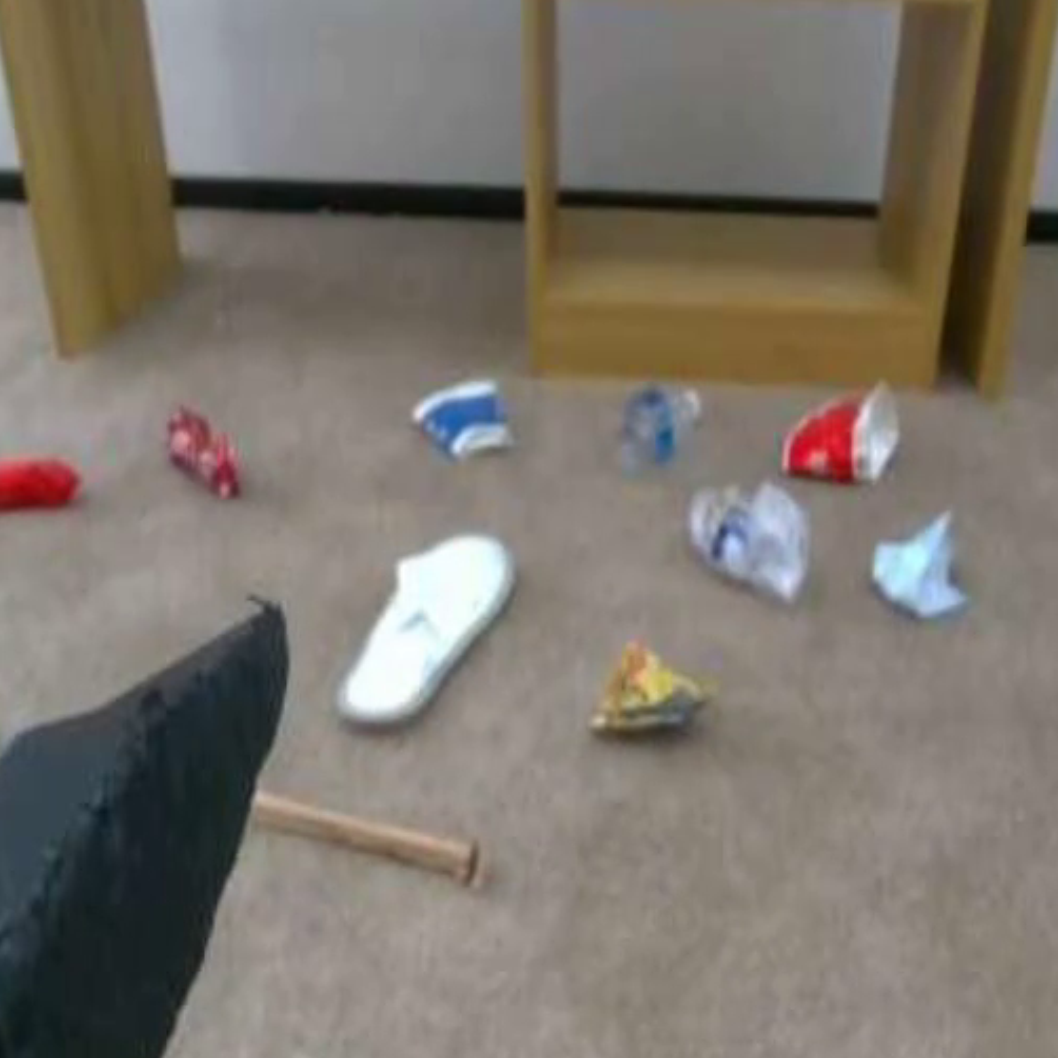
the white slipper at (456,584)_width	8.8 centimetres
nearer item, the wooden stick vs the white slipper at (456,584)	The wooden stick
